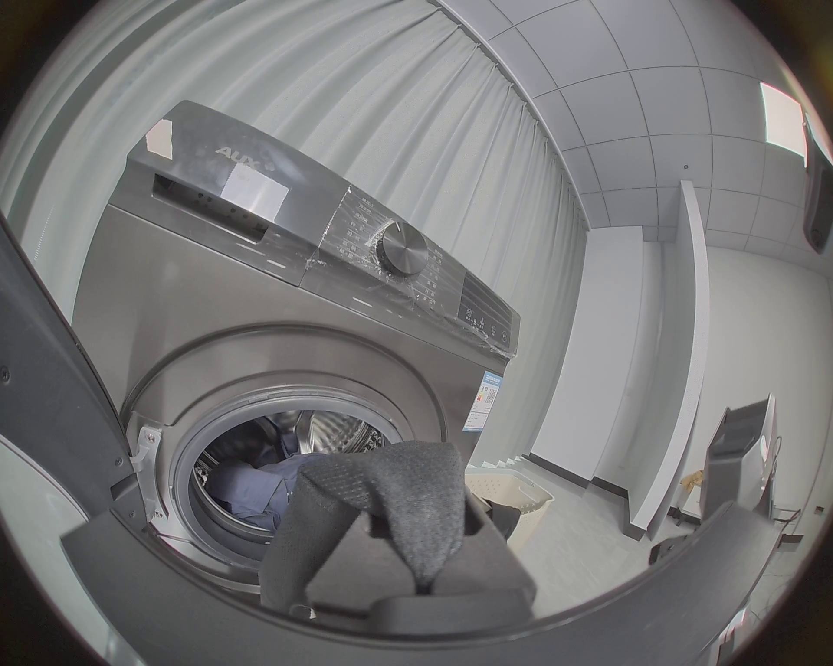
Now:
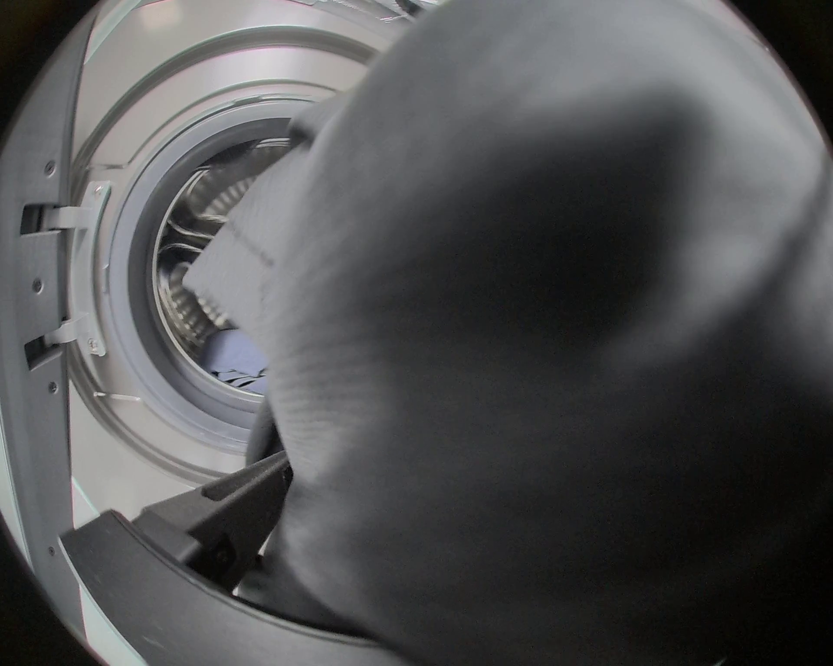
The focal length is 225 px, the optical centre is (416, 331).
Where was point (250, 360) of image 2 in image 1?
[256, 498]
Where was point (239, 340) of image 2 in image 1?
[246, 477]
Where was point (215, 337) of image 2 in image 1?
[226, 470]
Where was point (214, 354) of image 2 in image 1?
[226, 486]
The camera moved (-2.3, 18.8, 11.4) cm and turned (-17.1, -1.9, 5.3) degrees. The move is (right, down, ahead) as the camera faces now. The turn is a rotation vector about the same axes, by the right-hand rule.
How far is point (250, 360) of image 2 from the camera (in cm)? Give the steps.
Match in image 1: (256, 498)
Lens distortion: too large to triangulate
Estimated depth ≈ 27.2 cm
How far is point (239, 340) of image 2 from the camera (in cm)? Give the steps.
Match in image 1: (246, 477)
Lens distortion: too large to triangulate
Estimated depth ≈ 28.6 cm
